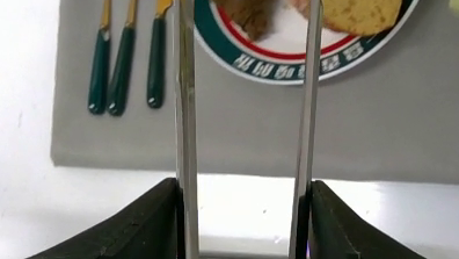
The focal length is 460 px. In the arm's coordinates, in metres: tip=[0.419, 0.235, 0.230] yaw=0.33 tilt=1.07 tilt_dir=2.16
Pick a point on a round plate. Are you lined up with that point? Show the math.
Round plate: at (279, 66)
Going straight down, the gripper lands at: (372, 194)
Error right in the image ~ -0.062 m
Error up in the image ~ 0.097 m
Image right, in the arm's axes = (cos(yaw), sin(yaw)) = (cos(0.33), sin(0.33)) = (0.946, 0.324)
Image up, in the arm's axes = (-sin(yaw), cos(yaw)) = (-0.324, 0.946)
Move = error right * image right + error up * image up = -0.062 * (0.946, 0.324) + 0.097 * (-0.324, 0.946) = (-0.090, 0.072) m
New position = tip + move = (0.419, 0.235) + (-0.090, 0.072) = (0.329, 0.307) m
Distance to move = sqrt((-0.090)**2 + 0.072**2) = 0.115 m
Lined up (within 0.02 m)? 0.115 >= 0.02, so no
